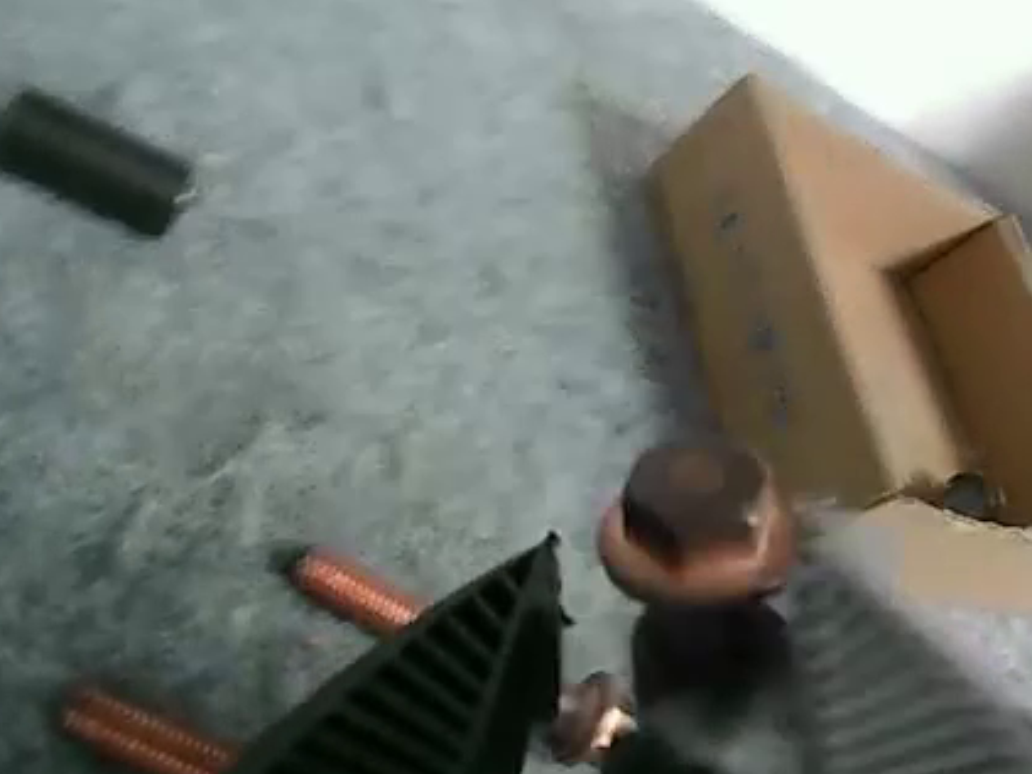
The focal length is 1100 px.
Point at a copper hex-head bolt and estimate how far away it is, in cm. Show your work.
Pixel: (697, 530)
Edges: (693, 442), (700, 604)
Apparent span = sqrt((700 - 693)^2 + (604 - 442)^2) = 162 px
Actual span ≈ 1.7 cm
Depth = focal length * actual span / apparent span = 1100 * 1.7 / 162 = 11.5 cm
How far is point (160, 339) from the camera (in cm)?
21.8
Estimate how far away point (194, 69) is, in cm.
26.4
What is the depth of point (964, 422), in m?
0.432
